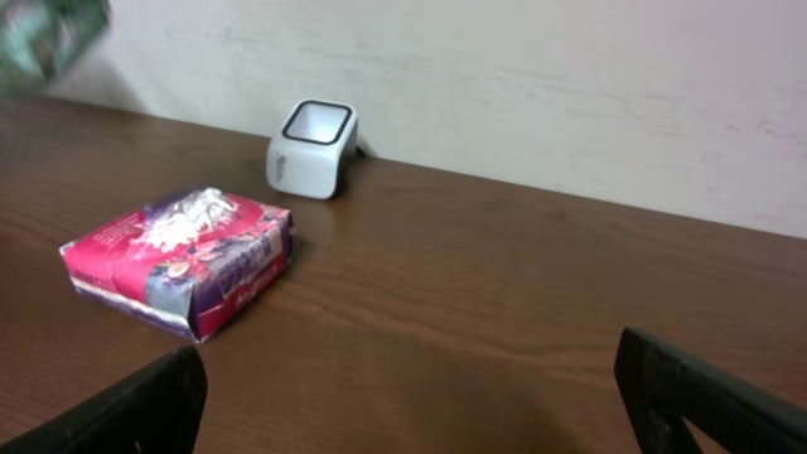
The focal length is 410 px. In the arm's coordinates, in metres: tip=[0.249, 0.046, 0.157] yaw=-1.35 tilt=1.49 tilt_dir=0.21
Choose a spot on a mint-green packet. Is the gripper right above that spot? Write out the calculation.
Mint-green packet: at (52, 29)
Where the gripper would land: below the picture
Gap right in the picture: about -0.198 m
Gap up in the picture: about 0.179 m
Picture right, in the arm's axes = (cos(yaw), sin(yaw)) = (cos(-1.35), sin(-1.35)) = (0.219, -0.976)
Picture up, in the arm's axes = (-sin(yaw), cos(yaw)) = (0.976, 0.219)
Move = gap right * picture right + gap up * picture up = -0.198 * (0.219, -0.976) + 0.179 * (0.976, 0.219) = (0.131, 0.232) m
Target = tip + move = (0.249, 0.046) + (0.131, 0.232) = (0.380, 0.278) m
Distance to move = sqrt(0.131^2 + 0.232^2) = 0.266 m
Lined up (within 0.02 m)? 0.266 >= 0.02, so no
